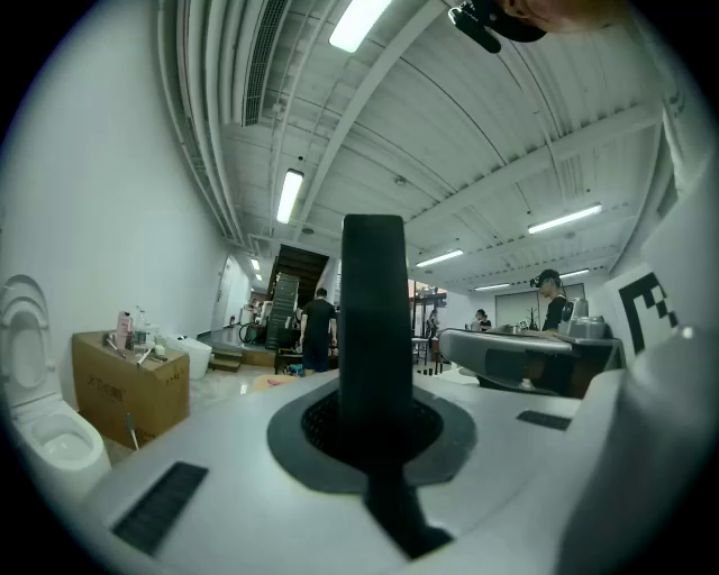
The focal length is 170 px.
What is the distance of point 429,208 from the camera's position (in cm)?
231.7

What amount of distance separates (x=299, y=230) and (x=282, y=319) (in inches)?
73.13

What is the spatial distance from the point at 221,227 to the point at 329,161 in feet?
8.28

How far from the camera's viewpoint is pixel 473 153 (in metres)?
1.32

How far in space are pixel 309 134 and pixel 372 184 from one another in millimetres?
974

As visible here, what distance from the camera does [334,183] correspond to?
6.711 ft

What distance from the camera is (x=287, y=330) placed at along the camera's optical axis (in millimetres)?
2886

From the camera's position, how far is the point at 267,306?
396.4 centimetres

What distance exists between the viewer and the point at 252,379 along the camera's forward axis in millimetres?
2161

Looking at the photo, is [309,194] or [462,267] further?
[462,267]

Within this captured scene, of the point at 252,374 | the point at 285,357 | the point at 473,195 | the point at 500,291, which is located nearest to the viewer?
the point at 473,195

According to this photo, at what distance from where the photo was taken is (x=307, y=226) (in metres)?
2.79

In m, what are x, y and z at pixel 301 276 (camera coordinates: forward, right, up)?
(4.552, -1.703, 0.213)

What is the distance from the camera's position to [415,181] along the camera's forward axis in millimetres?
1880

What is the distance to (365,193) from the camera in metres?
2.20

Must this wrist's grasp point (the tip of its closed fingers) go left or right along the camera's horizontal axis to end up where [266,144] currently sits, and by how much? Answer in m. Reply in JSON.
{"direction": "left", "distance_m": 1.077}

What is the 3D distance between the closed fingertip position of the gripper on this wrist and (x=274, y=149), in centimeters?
234.0

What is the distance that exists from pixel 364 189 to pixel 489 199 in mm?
1737

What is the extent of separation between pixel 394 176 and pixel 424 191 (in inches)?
18.08

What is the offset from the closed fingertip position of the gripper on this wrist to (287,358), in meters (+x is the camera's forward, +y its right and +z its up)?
(2.653, -1.374, -1.287)

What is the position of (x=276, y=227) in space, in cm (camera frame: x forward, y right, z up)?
(324.1, -180.4, 119.9)

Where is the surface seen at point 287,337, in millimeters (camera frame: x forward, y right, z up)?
(2981, -1438, -1006)

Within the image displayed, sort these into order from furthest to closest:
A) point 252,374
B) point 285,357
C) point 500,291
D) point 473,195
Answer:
point 500,291, point 285,357, point 252,374, point 473,195

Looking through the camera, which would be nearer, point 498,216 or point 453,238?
point 498,216

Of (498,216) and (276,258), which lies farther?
(276,258)

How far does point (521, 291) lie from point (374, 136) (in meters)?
6.35

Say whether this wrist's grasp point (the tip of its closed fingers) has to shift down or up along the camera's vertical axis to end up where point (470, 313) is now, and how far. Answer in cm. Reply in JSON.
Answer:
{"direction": "down", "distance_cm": 101.4}
